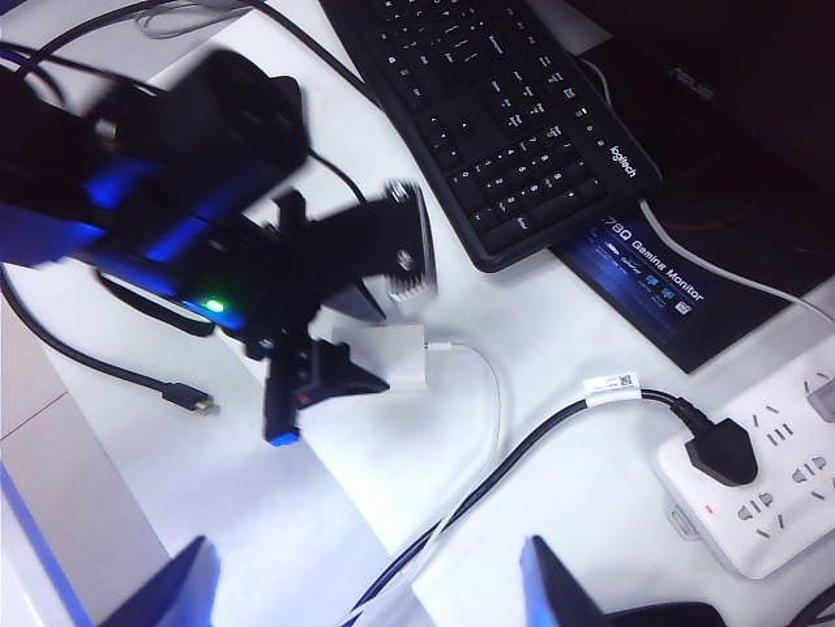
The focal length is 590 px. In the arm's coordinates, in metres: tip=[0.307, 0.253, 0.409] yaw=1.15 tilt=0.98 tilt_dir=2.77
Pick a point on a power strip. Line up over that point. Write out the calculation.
Power strip: pixel (771, 483)
Where the gripper would land: (449, 574)
Error right in the picture: about 0.197 m
Error up in the picture: about 0.054 m
Picture right, in the arm's axes = (cos(yaw), sin(yaw)) = (cos(1.15), sin(1.15)) = (0.408, 0.913)
Picture up, in the arm's axes = (-sin(yaw), cos(yaw)) = (-0.913, 0.408)
Move = error right * picture right + error up * picture up = 0.197 * (0.408, 0.913) + 0.054 * (-0.913, 0.408) = (0.031, 0.202) m
Target = tip + move = (0.307, 0.253) + (0.031, 0.202) = (0.338, 0.455) m
Distance to move = sqrt(0.031^2 + 0.202^2) = 0.204 m
Lined up to begin with (within 0.02 m)? 0.204 >= 0.02, so no
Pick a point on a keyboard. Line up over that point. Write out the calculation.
Keyboard: pixel (508, 116)
Where the gripper would land: (449, 574)
Error right in the picture: about 0.046 m
Error up in the picture: about 0.333 m
Picture right, in the arm's axes = (cos(yaw), sin(yaw)) = (cos(1.15), sin(1.15)) = (0.408, 0.913)
Picture up, in the arm's axes = (-sin(yaw), cos(yaw)) = (-0.913, 0.408)
Move = error right * picture right + error up * picture up = 0.046 * (0.408, 0.913) + 0.333 * (-0.913, 0.408) = (-0.285, 0.178) m
Target = tip + move = (0.307, 0.253) + (-0.285, 0.178) = (0.022, 0.431) m
Distance to move = sqrt((-0.285)^2 + 0.178^2) = 0.336 m
Lined up to begin with (within 0.02 m)? 0.336 >= 0.02, so no
